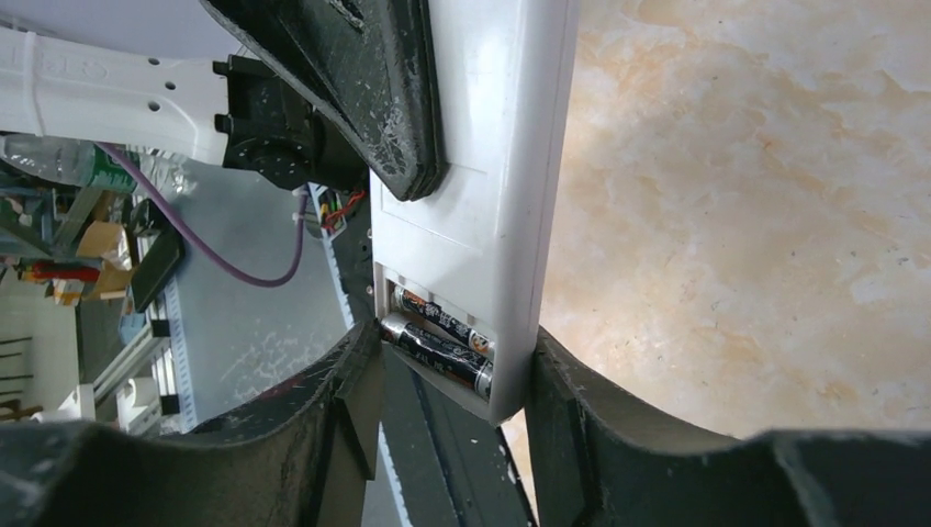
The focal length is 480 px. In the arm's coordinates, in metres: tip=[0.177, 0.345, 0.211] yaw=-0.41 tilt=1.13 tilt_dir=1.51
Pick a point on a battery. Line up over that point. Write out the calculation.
Battery: at (440, 354)
Where the gripper would land: (453, 332)
Offset right in the image ≈ 0.010 m, ignoring height (the point only appears left of the landing spot because of the viewpoint)
Offset up in the image ≈ -0.006 m
Image right, in the arm's axes = (cos(yaw), sin(yaw)) = (cos(-0.41), sin(-0.41)) = (0.917, -0.399)
Image up, in the arm's axes = (-sin(yaw), cos(yaw)) = (0.399, 0.917)
Move = offset right × image right + offset up × image up = 0.010 × (0.917, -0.399) + (-0.006) × (0.399, 0.917) = (0.007, -0.009) m
Target = tip + move = (0.177, 0.345) + (0.007, -0.009) = (0.184, 0.336) m
Length of the move = √(0.007² + (-0.009)²) = 0.011 m
Lined up to begin with (within 0.02 m)? 0.011 < 0.02, so yes
